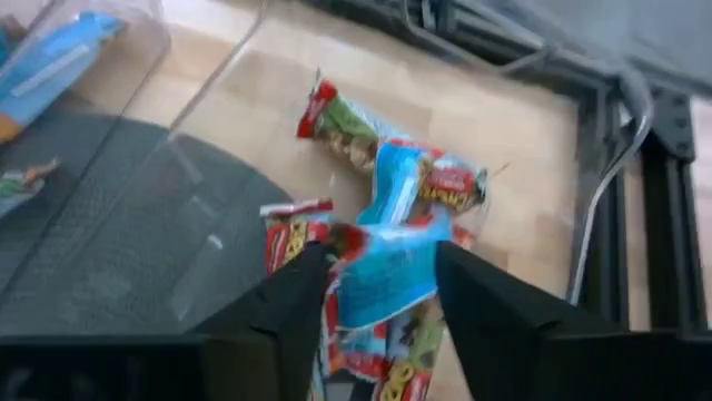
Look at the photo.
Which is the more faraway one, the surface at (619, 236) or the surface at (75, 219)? the surface at (619, 236)
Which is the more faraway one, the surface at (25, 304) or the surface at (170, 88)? the surface at (170, 88)
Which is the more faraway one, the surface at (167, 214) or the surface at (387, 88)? the surface at (387, 88)
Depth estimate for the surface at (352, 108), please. about 22 cm
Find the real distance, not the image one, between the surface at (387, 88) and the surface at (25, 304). about 25 cm
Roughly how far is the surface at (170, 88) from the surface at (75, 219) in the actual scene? about 10 cm
